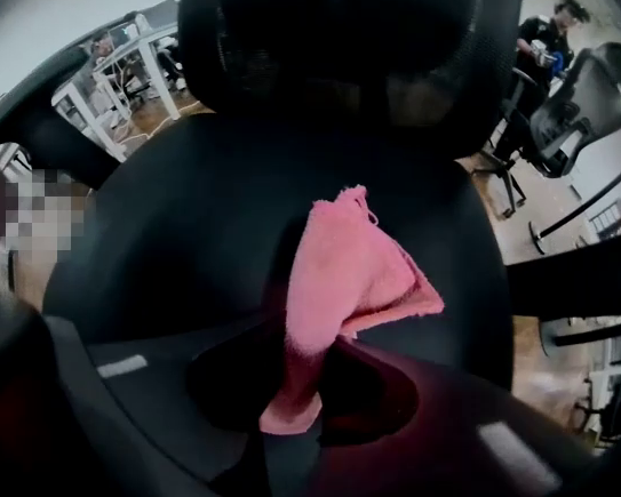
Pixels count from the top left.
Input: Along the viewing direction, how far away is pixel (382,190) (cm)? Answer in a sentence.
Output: I'd say 13.3 centimeters.
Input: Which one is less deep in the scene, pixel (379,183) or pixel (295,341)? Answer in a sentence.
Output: I'd say pixel (295,341).
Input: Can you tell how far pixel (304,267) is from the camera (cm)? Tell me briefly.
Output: Roughly 9.5 centimeters from the viewpoint.
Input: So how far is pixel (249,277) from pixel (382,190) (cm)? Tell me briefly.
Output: Close to 12.2 centimeters.
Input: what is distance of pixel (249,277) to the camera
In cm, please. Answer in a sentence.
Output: It's 10.4 centimeters away.
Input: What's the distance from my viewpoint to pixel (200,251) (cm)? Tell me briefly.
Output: Estimated at 10.9 centimeters.
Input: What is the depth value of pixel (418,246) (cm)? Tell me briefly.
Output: Looks like 11.1 centimeters.
